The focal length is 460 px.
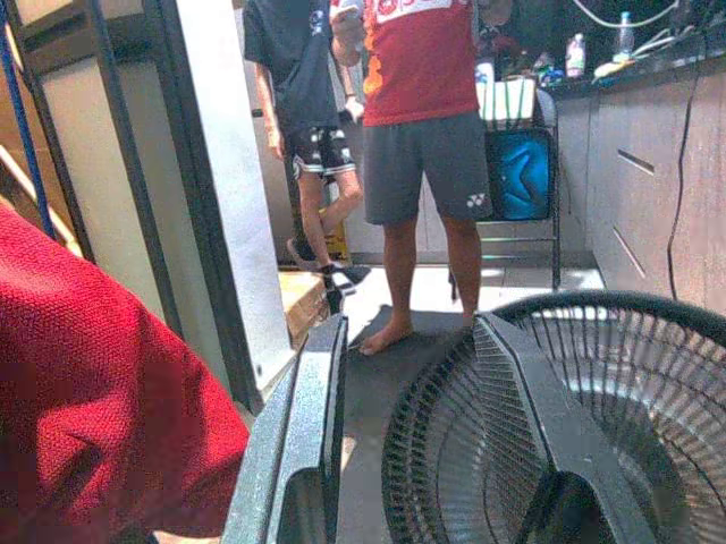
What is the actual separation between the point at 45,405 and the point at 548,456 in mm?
158

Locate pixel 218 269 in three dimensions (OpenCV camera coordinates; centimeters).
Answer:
(-33.9, 0.5, 107.0)

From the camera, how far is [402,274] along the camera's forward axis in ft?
4.762

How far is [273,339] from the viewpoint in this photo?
4.179ft

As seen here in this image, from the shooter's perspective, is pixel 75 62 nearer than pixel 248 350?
Yes

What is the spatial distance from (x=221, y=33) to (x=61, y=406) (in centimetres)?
112.2

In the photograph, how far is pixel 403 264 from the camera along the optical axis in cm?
143.7

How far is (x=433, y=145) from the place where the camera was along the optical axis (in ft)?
4.056

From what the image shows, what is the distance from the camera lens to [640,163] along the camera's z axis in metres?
1.106

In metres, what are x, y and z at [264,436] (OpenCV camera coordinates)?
(-0.016, 0.027, 0.072)

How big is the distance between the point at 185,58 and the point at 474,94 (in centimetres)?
72.4

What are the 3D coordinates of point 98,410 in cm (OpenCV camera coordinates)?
(-9.3, 5.0, 16.1)

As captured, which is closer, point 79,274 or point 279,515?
point 279,515

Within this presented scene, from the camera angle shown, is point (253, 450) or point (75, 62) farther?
point (75, 62)

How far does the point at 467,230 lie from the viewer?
52.87 inches

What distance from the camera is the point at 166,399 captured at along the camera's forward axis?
0.201 m

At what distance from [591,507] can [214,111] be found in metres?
1.126

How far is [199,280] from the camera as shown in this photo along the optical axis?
1071 mm

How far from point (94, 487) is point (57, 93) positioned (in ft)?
3.464

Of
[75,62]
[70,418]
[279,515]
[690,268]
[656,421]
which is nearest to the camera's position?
[279,515]

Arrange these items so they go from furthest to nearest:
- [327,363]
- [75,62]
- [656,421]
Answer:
[75,62], [656,421], [327,363]

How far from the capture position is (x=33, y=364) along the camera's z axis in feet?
0.485

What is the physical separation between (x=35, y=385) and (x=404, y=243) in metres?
1.281
